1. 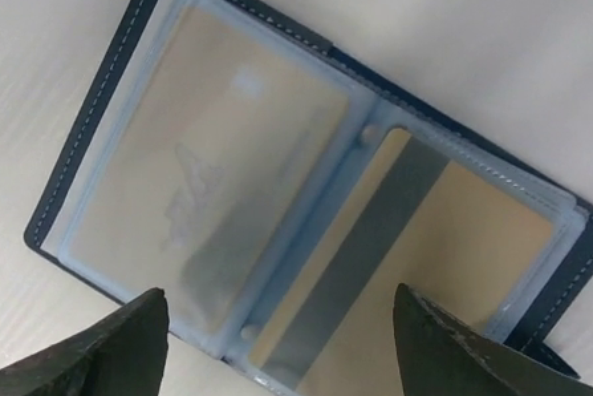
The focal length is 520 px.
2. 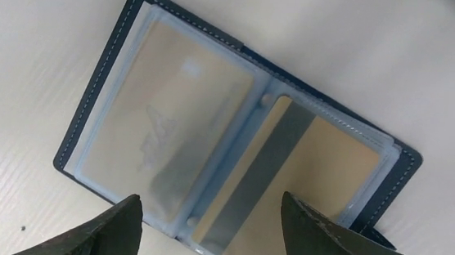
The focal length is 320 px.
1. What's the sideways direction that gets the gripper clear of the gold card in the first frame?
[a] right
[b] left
b
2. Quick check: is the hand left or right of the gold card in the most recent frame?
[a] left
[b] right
a
